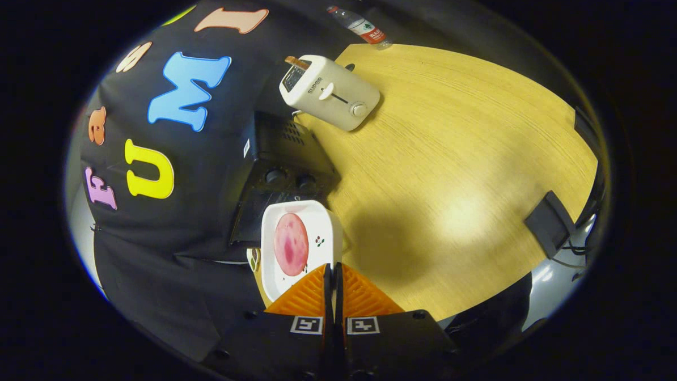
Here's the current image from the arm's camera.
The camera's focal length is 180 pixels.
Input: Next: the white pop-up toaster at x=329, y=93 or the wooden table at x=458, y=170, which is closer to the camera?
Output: The nearer one is the wooden table.
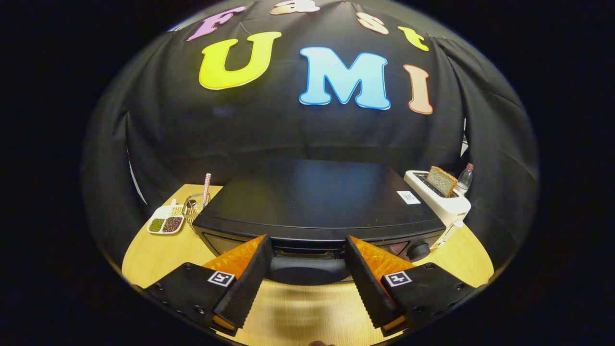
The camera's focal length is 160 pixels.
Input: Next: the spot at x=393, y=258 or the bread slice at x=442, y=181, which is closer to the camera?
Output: The nearer one is the spot at x=393, y=258.
